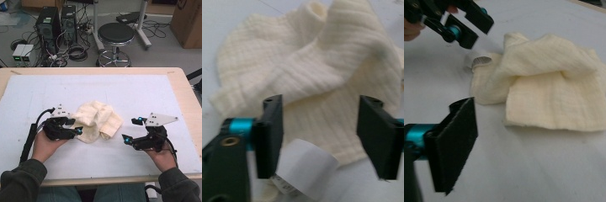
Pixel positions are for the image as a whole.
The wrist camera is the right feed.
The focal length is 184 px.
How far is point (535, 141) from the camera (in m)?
0.19
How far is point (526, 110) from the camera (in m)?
0.19
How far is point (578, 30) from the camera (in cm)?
37.2
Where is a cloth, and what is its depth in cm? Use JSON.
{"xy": [552, 84], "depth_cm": 20.2}
